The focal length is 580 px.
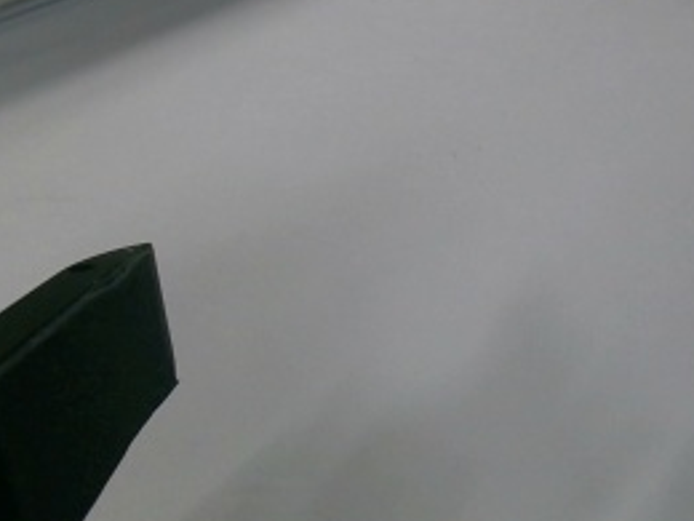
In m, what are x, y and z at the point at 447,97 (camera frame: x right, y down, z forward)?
(0.036, -0.057, 0.204)

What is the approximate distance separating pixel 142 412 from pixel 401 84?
160 millimetres

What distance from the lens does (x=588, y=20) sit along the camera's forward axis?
23.3cm

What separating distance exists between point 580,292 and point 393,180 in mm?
66

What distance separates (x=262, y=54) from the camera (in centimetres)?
21.8

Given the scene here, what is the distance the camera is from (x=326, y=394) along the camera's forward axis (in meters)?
0.141

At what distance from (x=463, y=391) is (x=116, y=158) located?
0.415ft

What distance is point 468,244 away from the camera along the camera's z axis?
0.548ft

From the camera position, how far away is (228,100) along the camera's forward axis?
0.203 metres

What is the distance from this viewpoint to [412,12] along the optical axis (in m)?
0.235

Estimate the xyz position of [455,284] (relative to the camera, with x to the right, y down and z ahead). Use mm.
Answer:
(30, 7, 159)

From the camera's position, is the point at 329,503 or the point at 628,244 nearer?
the point at 329,503

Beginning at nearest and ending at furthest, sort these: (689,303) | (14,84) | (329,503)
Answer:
(329,503), (689,303), (14,84)

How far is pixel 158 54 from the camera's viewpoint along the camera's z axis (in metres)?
0.217

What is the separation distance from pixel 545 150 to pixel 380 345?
0.301 feet

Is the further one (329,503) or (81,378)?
(329,503)

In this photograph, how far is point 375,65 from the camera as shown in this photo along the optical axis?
214 mm

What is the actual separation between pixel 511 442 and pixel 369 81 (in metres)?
0.135

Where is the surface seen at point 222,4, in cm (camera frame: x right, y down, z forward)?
(-4.8, -10.0, 23.5)

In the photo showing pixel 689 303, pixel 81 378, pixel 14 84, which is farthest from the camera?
pixel 14 84

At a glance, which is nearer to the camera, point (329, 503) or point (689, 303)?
point (329, 503)

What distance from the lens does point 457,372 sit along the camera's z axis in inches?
5.65

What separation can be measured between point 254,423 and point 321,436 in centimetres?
1.6
